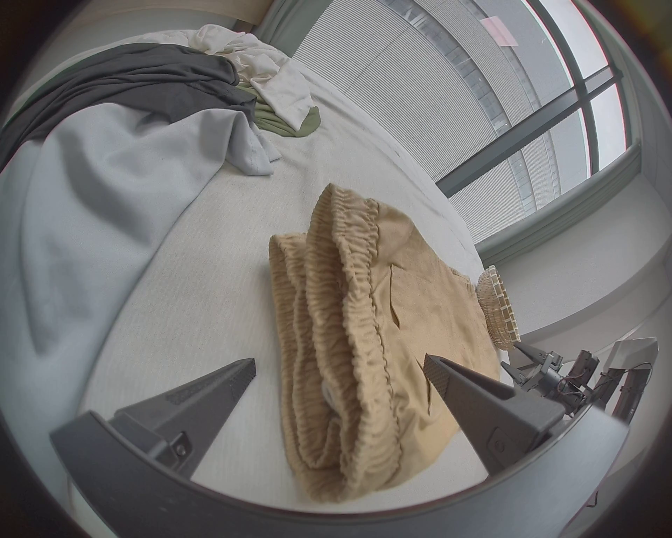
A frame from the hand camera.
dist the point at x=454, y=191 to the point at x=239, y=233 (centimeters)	150.3
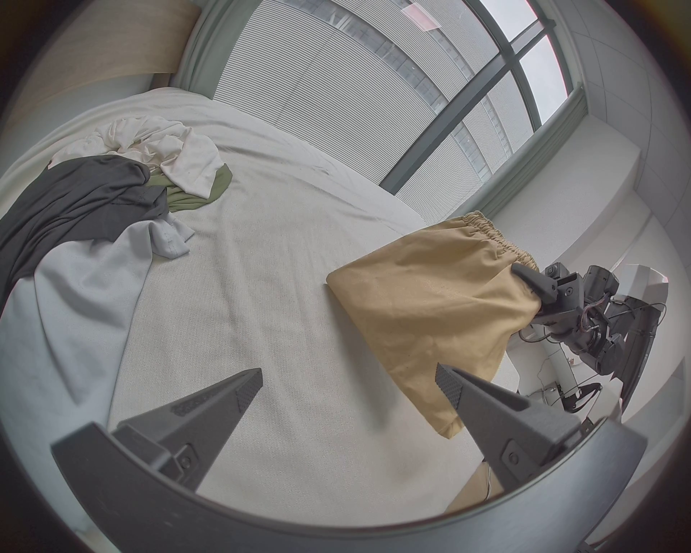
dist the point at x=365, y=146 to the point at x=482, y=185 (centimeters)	114.7
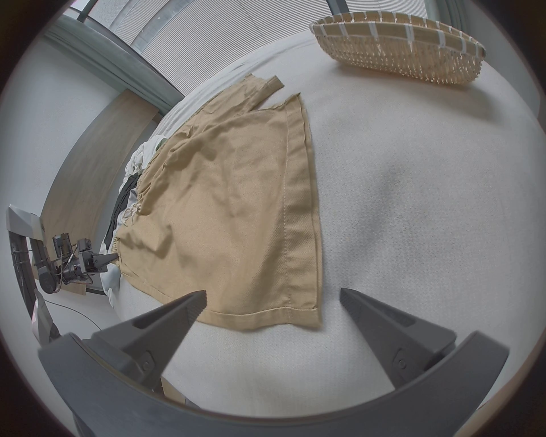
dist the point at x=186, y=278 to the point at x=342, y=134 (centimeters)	21.3
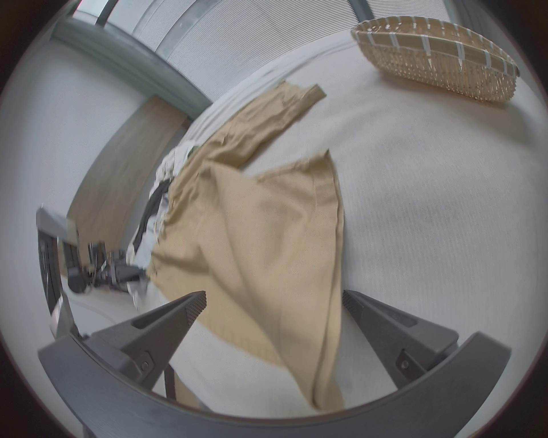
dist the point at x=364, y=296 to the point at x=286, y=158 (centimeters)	16.4
